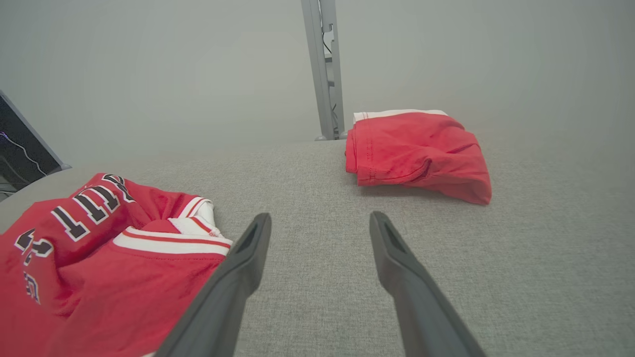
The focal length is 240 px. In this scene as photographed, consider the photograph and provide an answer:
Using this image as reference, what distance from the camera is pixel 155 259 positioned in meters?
0.17

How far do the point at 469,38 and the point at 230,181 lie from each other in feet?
1.92

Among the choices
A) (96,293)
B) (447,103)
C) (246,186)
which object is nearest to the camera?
(96,293)

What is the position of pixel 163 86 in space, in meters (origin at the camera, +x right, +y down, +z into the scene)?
(-0.415, -0.304, 0.651)

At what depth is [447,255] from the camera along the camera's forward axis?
194 mm

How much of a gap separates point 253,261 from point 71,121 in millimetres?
1045

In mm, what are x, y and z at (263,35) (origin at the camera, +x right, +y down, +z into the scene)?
(-123, -376, 555)

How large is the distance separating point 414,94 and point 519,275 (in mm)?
546

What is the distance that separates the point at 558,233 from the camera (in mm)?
198

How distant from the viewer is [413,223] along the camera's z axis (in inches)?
8.82

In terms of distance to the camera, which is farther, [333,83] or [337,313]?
[333,83]

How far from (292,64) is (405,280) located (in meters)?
0.63

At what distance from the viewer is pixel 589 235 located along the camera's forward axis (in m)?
0.19

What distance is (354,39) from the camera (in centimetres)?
55.0

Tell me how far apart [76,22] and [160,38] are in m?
0.22

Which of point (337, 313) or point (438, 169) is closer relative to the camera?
point (337, 313)

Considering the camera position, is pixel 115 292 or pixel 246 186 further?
pixel 246 186

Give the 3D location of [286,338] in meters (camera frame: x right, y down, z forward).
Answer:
(-0.021, 0.094, 0.163)

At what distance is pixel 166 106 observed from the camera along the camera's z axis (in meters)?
0.69

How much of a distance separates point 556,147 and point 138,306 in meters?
0.47

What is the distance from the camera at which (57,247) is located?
17.0 cm

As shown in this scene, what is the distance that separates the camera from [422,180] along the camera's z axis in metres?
0.23

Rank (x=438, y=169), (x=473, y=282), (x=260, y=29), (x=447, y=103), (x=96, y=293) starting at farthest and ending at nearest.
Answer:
(x=447, y=103) > (x=260, y=29) > (x=438, y=169) > (x=473, y=282) > (x=96, y=293)
